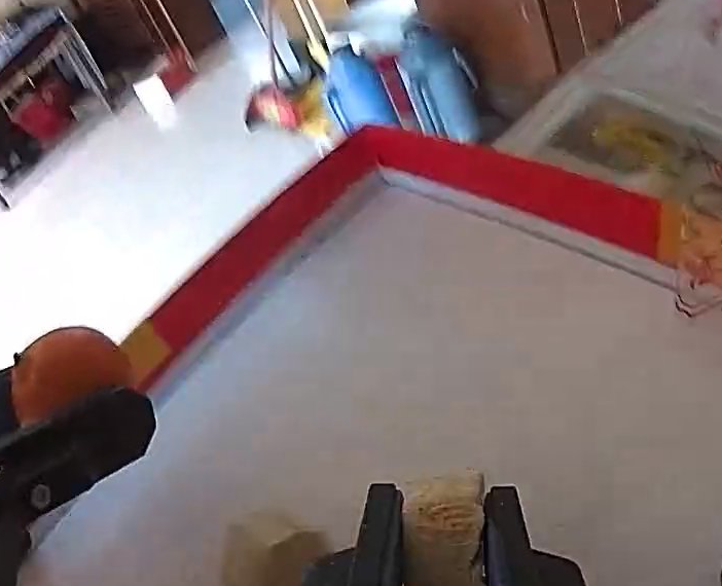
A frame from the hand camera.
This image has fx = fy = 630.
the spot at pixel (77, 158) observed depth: 3.03 m
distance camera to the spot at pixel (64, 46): 3.08 m
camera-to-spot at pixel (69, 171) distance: 2.96 m
